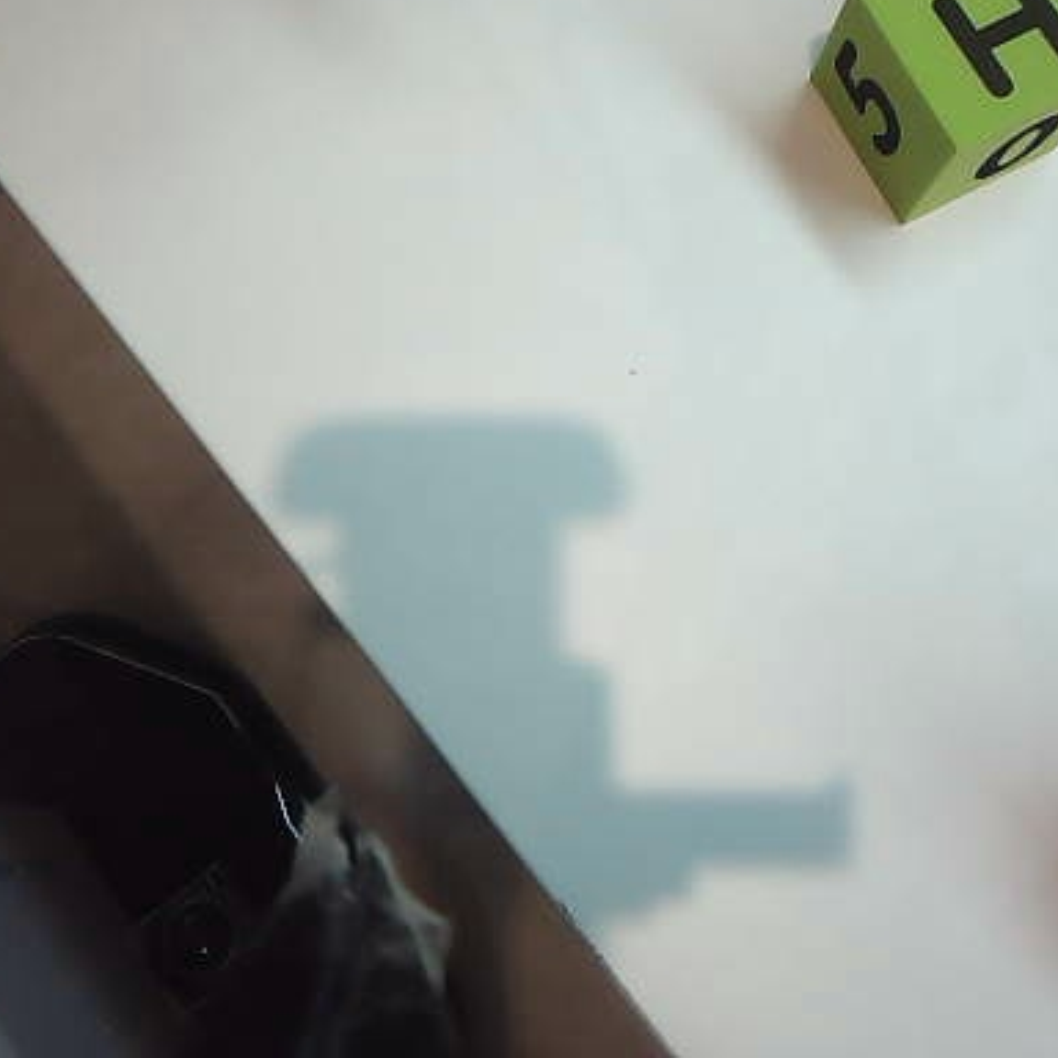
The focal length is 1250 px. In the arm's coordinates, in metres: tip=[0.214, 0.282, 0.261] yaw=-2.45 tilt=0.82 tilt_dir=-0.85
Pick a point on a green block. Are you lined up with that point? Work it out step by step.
Green block: at (973, 50)
Going straight down, the gripper lands at: (466, 785)
Error right in the picture ≈ 0.123 m
Error up in the picture ≈ 0.178 m
Picture right, in the arm's axes = (cos(yaw), sin(yaw)) = (cos(-2.45), sin(-2.45)) = (-0.770, -0.638)
Picture up, in the arm's axes = (-sin(yaw), cos(yaw)) = (0.638, -0.770)
Move = error right · picture right + error up · picture up = 0.123 · (-0.770, -0.638) + 0.178 · (0.638, -0.770) = (0.019, -0.216) m
Target = tip + move = (0.214, 0.282) + (0.019, -0.216) = (0.233, 0.066) m
Length of the move = √(0.019² + (-0.216)²) = 0.217 m
Lined up (within 0.02 m)? 0.217 ≥ 0.02, so no
